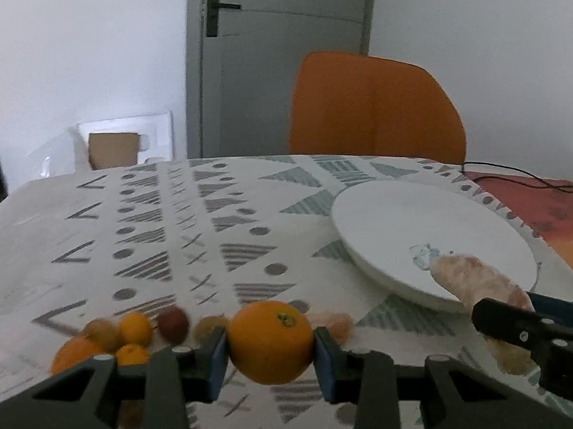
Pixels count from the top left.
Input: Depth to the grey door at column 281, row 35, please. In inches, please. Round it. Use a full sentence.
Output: Measured from the camera, the grey door at column 281, row 35 is 57 in away.
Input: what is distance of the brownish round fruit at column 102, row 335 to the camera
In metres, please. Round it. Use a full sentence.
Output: The range from the camera to the brownish round fruit at column 102, row 335 is 0.20 m.
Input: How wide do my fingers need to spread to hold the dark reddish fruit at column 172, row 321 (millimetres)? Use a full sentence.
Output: For the dark reddish fruit at column 172, row 321, the width is 24 mm.
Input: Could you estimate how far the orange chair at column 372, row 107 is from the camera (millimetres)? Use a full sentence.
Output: The orange chair at column 372, row 107 is at a depth of 790 mm.
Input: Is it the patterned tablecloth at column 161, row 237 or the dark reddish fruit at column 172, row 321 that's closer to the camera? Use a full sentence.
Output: Of the patterned tablecloth at column 161, row 237 and the dark reddish fruit at column 172, row 321, nearest the camera position is the dark reddish fruit.
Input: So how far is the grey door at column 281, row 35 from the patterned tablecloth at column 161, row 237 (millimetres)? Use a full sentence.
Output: The patterned tablecloth at column 161, row 237 lies at a distance from the grey door at column 281, row 35 of about 1498 mm.
